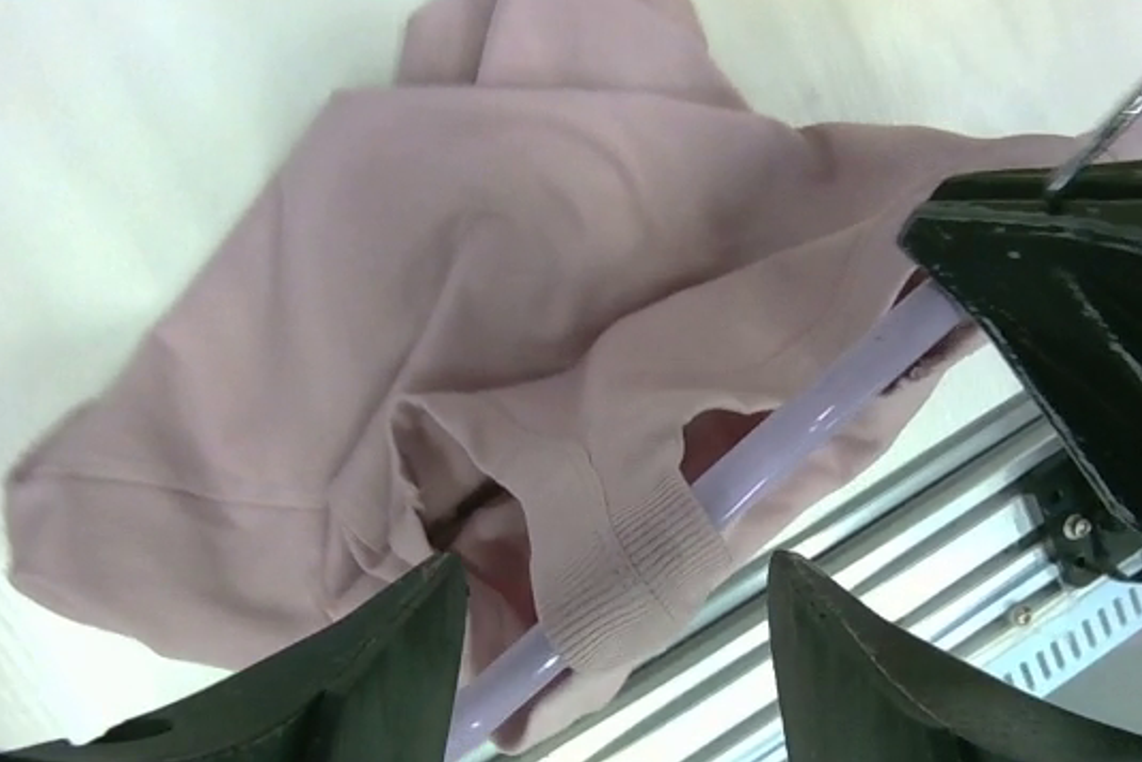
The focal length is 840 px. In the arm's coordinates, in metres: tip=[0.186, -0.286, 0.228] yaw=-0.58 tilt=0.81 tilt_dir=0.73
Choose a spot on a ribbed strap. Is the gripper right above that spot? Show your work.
Ribbed strap: at (630, 573)
Spot straight below the gripper: (577, 540)
Offset right in the image ≈ 0.010 m
Offset up in the image ≈ -0.006 m
Image right, in the arm's axes = (cos(yaw), sin(yaw)) = (cos(-0.58), sin(-0.58)) = (0.836, -0.548)
Image up, in the arm's axes = (-sin(yaw), cos(yaw)) = (0.548, 0.836)
Move = offset right · image right + offset up · image up = 0.010 · (0.836, -0.548) + (-0.006) · (0.548, 0.836) = (0.005, -0.010) m
Goal = tip + move = (0.186, -0.286) + (0.005, -0.010) = (0.191, -0.296) m
Length of the move = √(0.005² + (-0.010)²) = 0.011 m
Lined up (within 0.02 m)? 0.011 < 0.02, so yes
